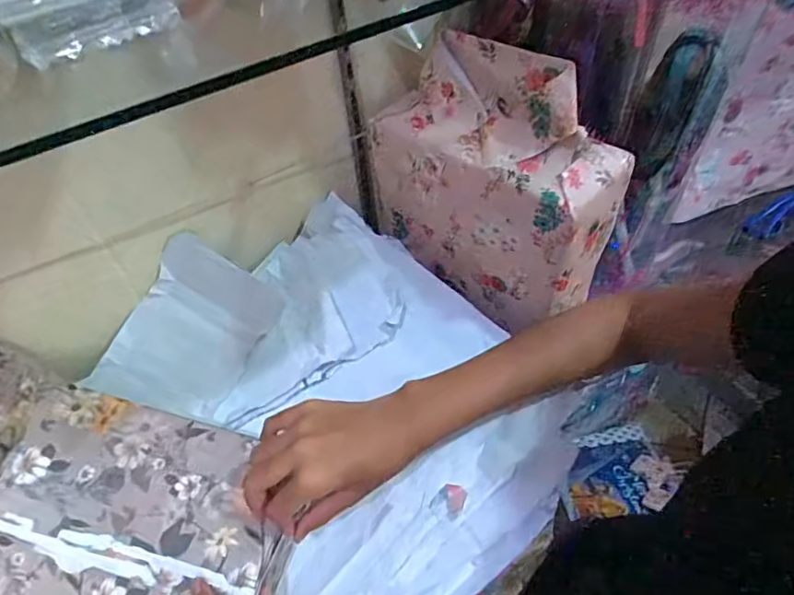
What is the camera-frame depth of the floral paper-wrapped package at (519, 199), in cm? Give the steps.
Opposite edges: (373, 118), (590, 288)
True size across the line of sight ≈ 24.7 cm
Size in the image = √((590 − 373)² + (288 − 118)²) = 276 px
Focal length ≈ 560 px
Depth = focal length × true size / size in the image = 560 × 24.7 / 276 = 50.1 cm
